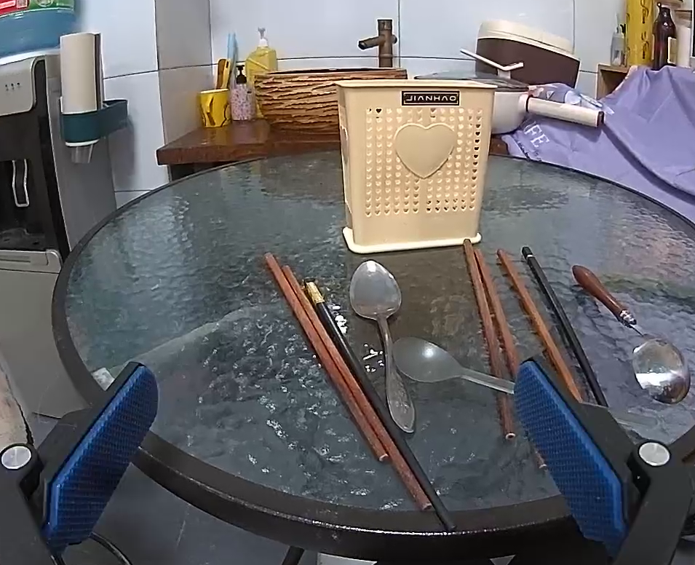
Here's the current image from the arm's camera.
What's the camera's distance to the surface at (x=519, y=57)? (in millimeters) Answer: 994 millimeters.
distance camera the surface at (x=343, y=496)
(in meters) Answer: 0.189 meters.
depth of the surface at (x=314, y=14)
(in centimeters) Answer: 117.0 centimeters.
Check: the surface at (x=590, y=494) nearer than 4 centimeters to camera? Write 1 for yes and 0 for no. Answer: 0
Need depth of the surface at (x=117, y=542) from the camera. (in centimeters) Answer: 79.1 centimeters.
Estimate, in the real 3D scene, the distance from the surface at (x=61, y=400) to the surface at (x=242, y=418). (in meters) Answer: 1.108 meters.
